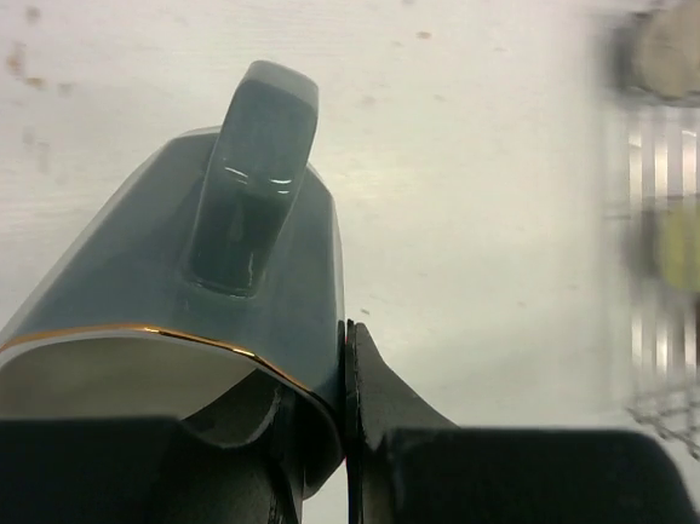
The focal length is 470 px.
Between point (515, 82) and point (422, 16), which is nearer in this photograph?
point (422, 16)

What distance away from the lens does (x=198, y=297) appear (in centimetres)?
10.7

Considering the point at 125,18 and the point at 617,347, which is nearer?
the point at 125,18

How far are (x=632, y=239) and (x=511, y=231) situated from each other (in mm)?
145

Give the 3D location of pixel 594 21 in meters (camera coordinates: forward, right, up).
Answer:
(0.420, 0.218, 0.215)

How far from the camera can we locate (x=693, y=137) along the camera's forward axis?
1.550ft

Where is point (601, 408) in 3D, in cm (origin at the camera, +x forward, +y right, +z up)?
(44.2, 24.0, -14.0)

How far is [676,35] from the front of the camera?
1.214 feet

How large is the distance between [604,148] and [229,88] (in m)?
0.335

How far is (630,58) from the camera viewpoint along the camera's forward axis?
436 millimetres

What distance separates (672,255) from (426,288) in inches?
8.81

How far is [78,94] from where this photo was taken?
10.96 inches

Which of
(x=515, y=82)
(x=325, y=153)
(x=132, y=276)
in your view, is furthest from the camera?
(x=515, y=82)

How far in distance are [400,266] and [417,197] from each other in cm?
5.4

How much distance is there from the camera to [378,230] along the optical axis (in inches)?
13.82

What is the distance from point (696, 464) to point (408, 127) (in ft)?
1.585

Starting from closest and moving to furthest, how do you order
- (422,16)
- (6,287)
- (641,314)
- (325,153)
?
1. (6,287)
2. (325,153)
3. (422,16)
4. (641,314)

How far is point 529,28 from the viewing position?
15.53 inches

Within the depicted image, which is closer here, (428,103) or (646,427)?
(428,103)

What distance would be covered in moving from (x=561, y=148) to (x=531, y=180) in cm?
4.5

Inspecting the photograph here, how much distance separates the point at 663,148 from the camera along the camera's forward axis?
457mm

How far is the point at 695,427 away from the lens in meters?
0.494

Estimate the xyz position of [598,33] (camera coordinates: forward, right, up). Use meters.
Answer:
(0.422, 0.223, 0.205)
